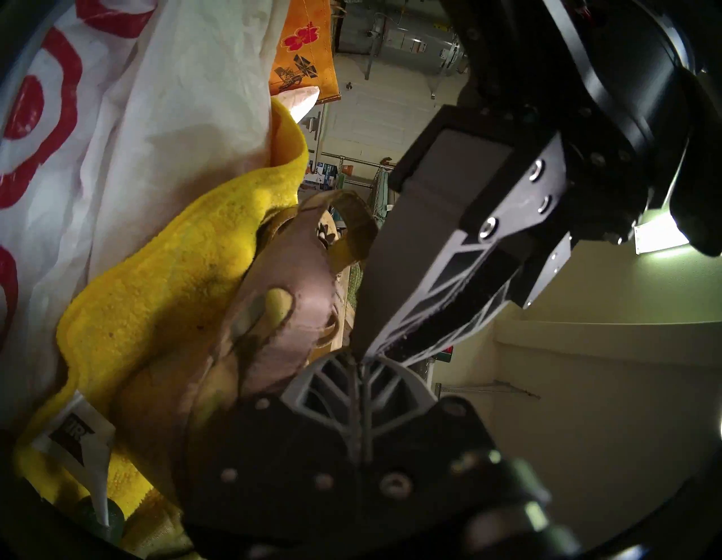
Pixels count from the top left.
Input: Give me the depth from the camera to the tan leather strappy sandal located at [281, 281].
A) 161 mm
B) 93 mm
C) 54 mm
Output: B)
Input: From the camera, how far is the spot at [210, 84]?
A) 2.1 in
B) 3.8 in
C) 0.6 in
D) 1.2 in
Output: B)
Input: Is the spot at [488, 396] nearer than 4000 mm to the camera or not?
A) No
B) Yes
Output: B)
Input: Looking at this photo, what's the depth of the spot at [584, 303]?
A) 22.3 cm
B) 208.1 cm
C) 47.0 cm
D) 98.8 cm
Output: B)
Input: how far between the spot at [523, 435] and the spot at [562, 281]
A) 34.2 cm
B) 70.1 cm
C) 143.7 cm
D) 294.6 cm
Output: C)
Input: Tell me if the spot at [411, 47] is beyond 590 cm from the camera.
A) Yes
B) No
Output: B)
